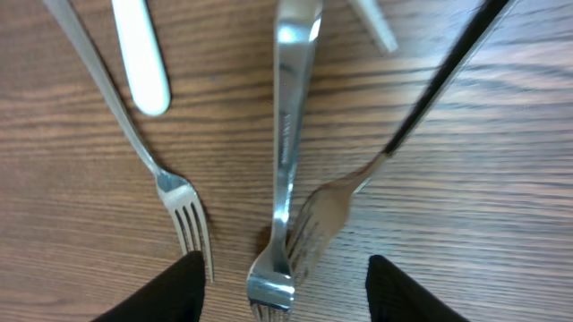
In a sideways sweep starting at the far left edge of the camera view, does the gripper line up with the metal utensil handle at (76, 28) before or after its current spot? before
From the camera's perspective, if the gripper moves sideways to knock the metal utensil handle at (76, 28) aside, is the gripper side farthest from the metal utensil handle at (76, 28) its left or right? right
